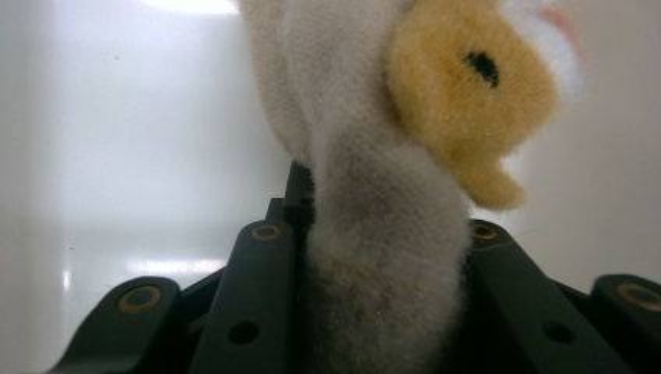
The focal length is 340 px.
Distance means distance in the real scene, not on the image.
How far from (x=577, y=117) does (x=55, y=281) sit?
0.223 meters

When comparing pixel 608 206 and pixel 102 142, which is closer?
pixel 102 142

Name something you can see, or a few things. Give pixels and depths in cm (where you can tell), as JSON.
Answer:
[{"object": "tub wall", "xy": [125, 156], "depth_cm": 11.8}, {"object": "plush toy", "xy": [390, 194]}]

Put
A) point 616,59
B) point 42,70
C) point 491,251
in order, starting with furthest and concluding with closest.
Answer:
point 616,59 > point 42,70 > point 491,251

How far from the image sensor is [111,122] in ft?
0.380

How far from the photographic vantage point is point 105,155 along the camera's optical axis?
0.117m

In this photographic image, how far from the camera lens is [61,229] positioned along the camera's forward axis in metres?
0.116

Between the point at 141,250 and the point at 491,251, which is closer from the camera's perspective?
the point at 491,251

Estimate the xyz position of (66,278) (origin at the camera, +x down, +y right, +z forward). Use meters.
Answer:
(0.032, -0.093, 0.118)

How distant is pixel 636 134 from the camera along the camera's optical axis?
16.3 cm

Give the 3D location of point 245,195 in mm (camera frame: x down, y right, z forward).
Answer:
(3, -32, 128)

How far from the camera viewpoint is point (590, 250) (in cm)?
16.4

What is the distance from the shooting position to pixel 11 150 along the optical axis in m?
0.109

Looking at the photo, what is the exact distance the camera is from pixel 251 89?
124mm

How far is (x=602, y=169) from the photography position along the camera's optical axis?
0.161m

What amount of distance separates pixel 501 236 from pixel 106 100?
129 mm

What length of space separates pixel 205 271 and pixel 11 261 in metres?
0.062

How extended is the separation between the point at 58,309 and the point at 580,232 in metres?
0.222
